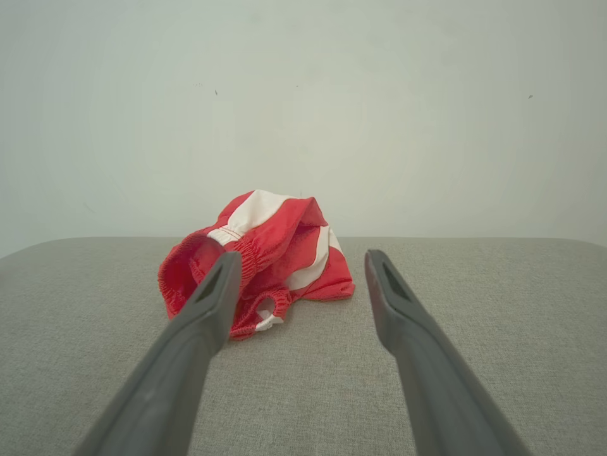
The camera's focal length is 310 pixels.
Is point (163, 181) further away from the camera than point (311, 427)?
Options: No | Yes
Yes
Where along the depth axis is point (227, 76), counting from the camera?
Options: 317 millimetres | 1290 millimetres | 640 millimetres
640 millimetres
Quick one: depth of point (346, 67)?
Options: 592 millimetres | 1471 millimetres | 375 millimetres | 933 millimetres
592 millimetres
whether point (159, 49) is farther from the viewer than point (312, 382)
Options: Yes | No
Yes
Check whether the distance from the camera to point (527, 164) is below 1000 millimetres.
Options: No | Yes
Yes
